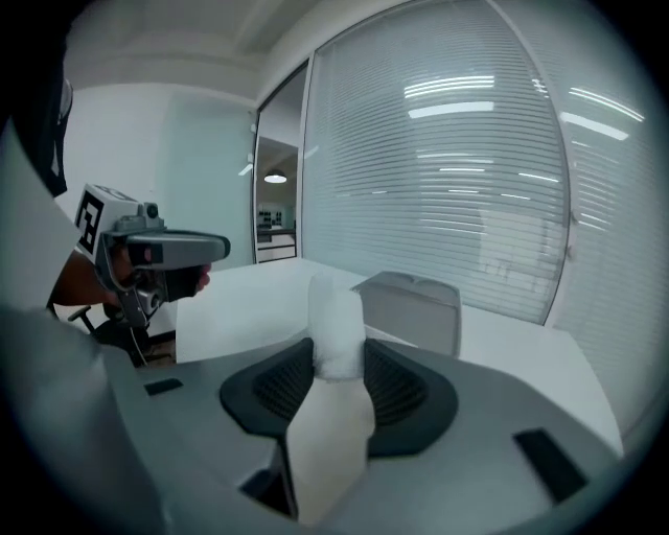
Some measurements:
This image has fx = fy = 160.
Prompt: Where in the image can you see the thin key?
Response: This photo doesn't show any thin key.

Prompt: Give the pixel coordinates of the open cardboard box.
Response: I don't see the open cardboard box anywhere in the frame.

Prompt: At which pixel can you see the box, and how far away, in millimetres?
Response: (413, 308), 236 mm

